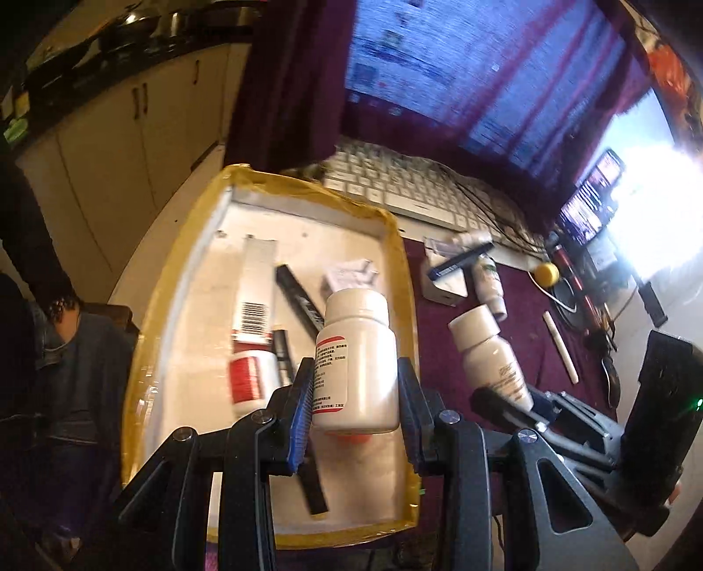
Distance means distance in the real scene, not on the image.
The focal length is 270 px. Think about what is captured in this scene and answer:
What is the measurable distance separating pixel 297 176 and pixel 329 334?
0.809 feet

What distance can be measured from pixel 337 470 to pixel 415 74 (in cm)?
43.2

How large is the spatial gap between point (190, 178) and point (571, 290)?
1676mm

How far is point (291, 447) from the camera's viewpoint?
0.07m

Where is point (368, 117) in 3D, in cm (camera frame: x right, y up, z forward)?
(2.0, 22.3, 28.3)

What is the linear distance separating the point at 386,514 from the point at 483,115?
0.47 metres

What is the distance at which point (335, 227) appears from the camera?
0.29 meters

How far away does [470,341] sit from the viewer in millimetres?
157

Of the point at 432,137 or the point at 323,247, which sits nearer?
the point at 323,247

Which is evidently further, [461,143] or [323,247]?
[461,143]

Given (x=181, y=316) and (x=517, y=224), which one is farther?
(x=517, y=224)

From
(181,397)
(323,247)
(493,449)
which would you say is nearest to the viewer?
(493,449)

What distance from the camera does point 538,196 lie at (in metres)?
0.37

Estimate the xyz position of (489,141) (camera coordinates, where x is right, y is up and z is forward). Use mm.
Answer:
(210, 238, 325)

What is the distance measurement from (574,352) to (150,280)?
52.59 inches

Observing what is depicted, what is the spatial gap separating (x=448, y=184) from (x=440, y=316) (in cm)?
22.1

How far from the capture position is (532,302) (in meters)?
0.36

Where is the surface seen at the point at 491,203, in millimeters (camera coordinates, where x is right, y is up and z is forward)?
(236, 160, 397)

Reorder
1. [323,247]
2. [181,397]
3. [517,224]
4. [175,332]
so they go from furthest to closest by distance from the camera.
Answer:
[517,224]
[323,247]
[175,332]
[181,397]

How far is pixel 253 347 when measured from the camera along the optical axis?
0.549ft

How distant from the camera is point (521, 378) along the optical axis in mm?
140

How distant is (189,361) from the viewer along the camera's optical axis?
16.9 centimetres

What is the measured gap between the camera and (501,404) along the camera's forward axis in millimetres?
130
